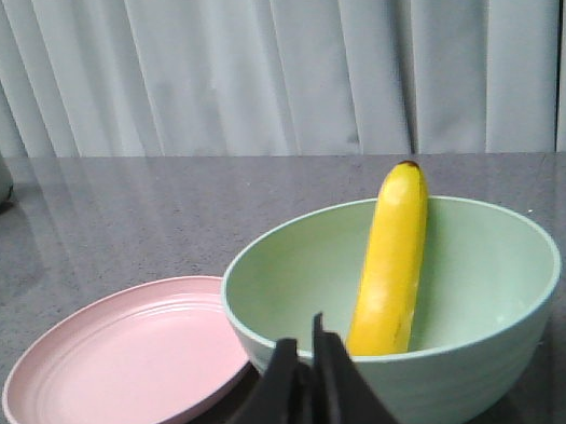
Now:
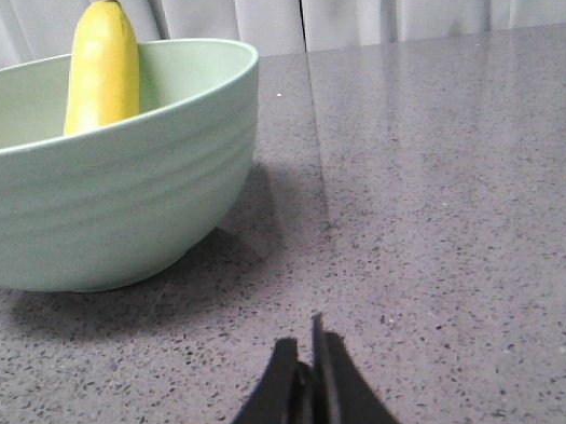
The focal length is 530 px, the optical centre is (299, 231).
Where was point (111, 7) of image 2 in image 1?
[412, 171]
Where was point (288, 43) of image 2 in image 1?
[537, 143]
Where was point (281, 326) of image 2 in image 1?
out of view
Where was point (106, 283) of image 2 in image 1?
out of view
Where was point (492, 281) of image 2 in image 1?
out of view
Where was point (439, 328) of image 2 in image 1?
out of view
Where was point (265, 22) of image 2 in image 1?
[516, 121]
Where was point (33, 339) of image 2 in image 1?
out of view
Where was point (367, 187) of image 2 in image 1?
out of view
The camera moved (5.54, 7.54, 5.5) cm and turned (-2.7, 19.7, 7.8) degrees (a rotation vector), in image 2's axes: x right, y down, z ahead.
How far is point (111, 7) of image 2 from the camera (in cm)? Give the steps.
Match in image 1: (412, 171)
Lens distortion: small
Without the rotation = (412, 171) rotated by (2.7, -19.7, -7.8) degrees = (217, 144)
Shift in y = 144 - 7 = 137 px
Pixels from centre = 144 - 231 = -87 px
Depth = (focal length * move down - pixels from centre * move ahead) / shift = (530 * 7.54 - (-87) * 5.5) / 137 = (3996.2 - (-478.5)) / 137 = 4474.7 / 137 = 32.7 cm
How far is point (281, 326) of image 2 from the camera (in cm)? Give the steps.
Match in image 1: out of view, so can't triangulate
Depth by eye ~ 23.9 cm
